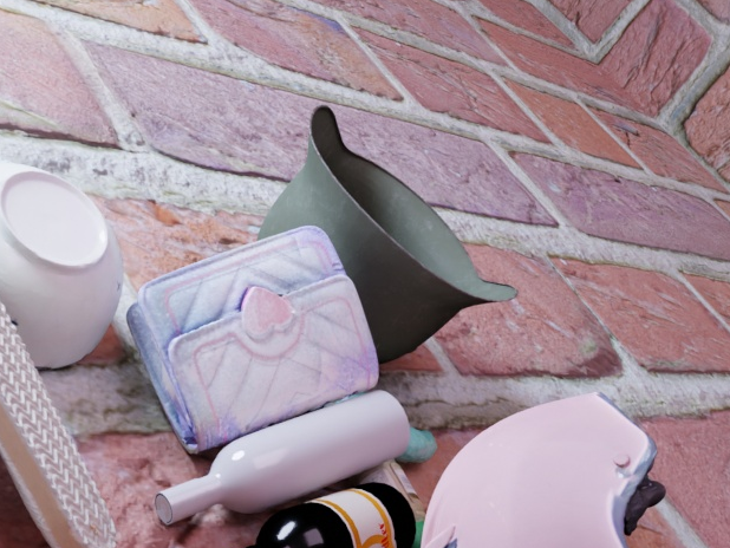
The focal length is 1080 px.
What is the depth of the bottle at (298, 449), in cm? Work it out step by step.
Edge pixels: (154, 509), (406, 415)
Actual span ~ 18.4 cm
Span in pixels = sqrt((406 - 154)**2 + (509 - 415)**2) = 269 px
Distance from the camera = focal length * actual span / span in pixels = 1080 * 18.4 / 269 = 73.9 cm
